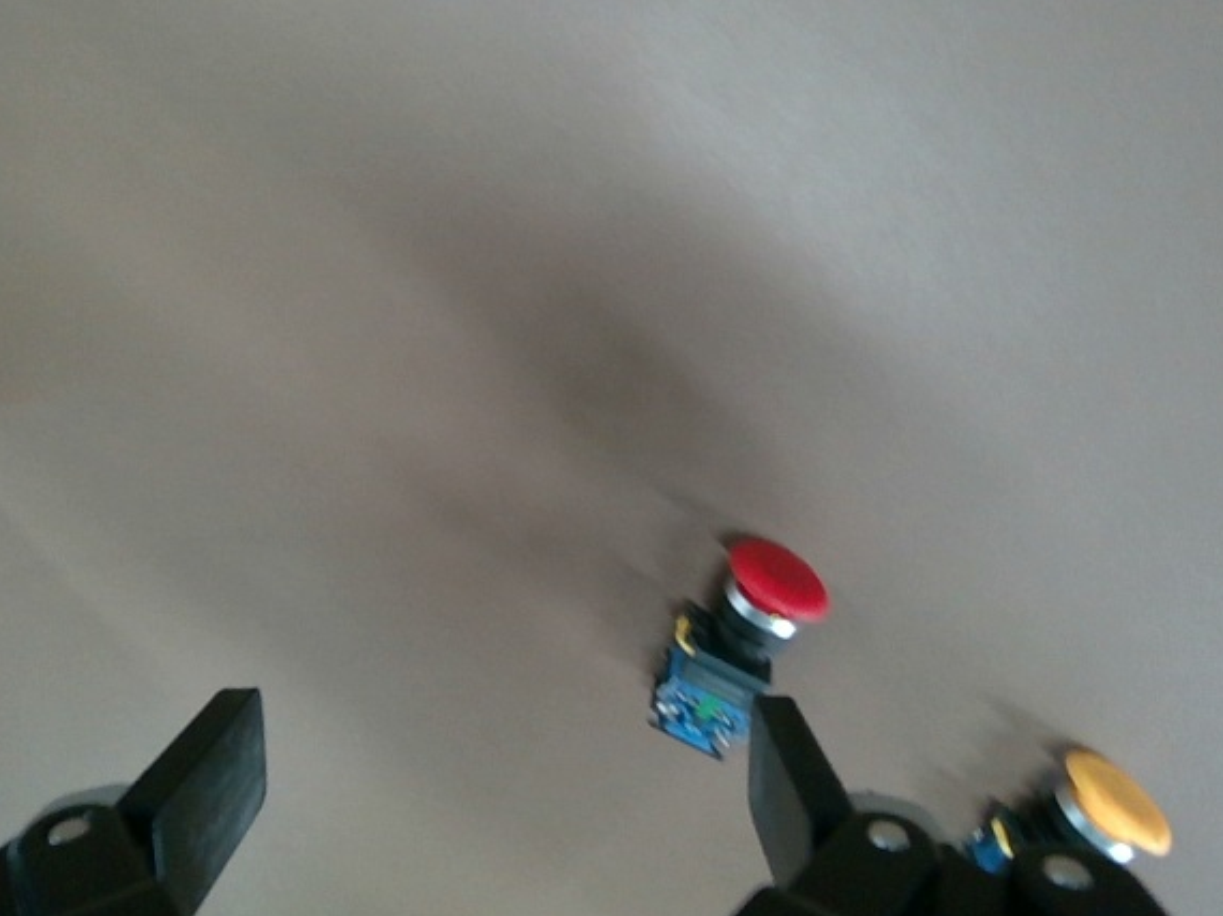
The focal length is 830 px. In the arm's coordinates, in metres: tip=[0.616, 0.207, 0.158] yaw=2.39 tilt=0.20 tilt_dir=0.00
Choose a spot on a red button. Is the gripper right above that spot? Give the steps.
Red button: pixel (747, 636)
Spot straight below the gripper: (599, 464)
Gap right in the picture ~ 0.057 m
Gap up in the picture ~ -0.055 m
Picture right, in the arm's axes = (cos(yaw), sin(yaw)) = (cos(2.39), sin(2.39)) = (-0.731, 0.683)
Picture up, in the arm's axes = (-sin(yaw), cos(yaw)) = (-0.683, -0.731)
Move = gap right * picture right + gap up * picture up = 0.057 * (-0.731, 0.683) + (-0.055) * (-0.683, -0.731) = (-0.004, 0.079) m
Target = tip + move = (0.616, 0.207) + (-0.004, 0.079) = (0.612, 0.286) m
Length of the move = sqrt((-0.004)**2 + 0.079**2) = 0.079 m
Lined up (within 0.02 m)? 0.079 >= 0.02, so no
